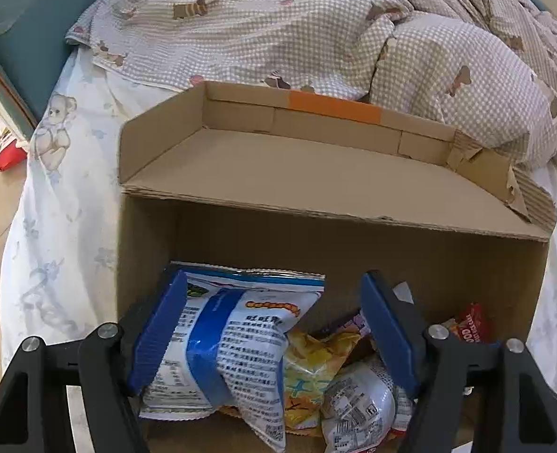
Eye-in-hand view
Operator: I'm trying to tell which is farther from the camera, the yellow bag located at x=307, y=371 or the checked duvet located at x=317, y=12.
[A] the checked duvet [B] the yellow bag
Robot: A
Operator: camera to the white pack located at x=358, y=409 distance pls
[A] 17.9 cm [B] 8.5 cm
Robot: A
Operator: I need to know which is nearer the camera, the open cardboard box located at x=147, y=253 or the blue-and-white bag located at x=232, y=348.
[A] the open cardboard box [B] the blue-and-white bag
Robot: B
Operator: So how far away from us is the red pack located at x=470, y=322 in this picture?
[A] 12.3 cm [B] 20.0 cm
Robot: B
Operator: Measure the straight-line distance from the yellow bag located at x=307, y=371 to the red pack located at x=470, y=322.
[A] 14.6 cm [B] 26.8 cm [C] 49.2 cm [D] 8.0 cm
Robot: A
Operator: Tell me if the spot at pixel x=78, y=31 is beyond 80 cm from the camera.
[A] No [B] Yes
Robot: A
